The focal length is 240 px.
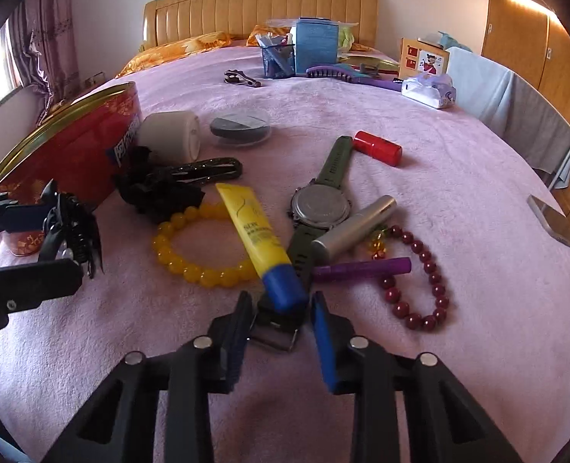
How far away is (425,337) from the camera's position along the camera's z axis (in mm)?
103

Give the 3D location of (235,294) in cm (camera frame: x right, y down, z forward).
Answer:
(-2.7, 3.5, 12.4)

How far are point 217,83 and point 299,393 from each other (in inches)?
22.62

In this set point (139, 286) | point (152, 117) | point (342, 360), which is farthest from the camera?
point (152, 117)

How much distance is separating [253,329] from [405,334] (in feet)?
0.27

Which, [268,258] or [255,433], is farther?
[268,258]

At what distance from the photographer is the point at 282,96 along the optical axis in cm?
35.8

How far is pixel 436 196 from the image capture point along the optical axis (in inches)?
7.43

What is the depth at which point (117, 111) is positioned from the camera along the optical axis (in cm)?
16.4

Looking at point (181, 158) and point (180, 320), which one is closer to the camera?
point (180, 320)

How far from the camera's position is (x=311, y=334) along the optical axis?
10.9 cm

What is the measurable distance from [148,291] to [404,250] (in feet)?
0.55

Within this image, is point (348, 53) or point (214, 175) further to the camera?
point (348, 53)

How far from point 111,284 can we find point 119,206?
0.279 feet

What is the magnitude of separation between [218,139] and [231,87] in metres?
0.26

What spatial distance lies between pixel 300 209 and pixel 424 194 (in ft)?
0.40

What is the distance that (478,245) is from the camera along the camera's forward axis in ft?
0.47

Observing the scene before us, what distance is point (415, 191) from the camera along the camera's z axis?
194 millimetres

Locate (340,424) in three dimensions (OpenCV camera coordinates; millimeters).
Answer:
(25, 84, 74)

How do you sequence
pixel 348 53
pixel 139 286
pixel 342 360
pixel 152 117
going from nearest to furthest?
pixel 342 360 < pixel 139 286 < pixel 152 117 < pixel 348 53

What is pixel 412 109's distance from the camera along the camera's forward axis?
361mm

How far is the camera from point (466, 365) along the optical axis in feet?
0.28

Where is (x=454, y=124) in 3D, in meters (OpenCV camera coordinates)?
(0.327, -0.210, 0.330)
